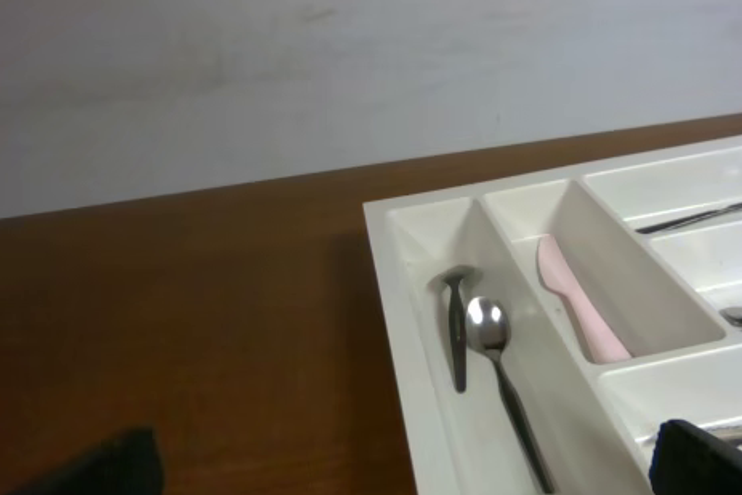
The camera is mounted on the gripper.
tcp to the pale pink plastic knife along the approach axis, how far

About 20.2 centimetres along the axis.

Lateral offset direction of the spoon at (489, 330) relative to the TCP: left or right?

It's right for the spoon at (489, 330).

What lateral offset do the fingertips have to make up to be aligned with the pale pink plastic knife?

From here, 12.4 centimetres right.

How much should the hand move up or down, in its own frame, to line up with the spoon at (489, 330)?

The gripper should go 11.1 centimetres down.

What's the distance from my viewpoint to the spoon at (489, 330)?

Its depth is about 33.3 centimetres.

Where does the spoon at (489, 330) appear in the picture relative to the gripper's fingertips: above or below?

The spoon at (489, 330) appears above the gripper's fingertips in the picture.

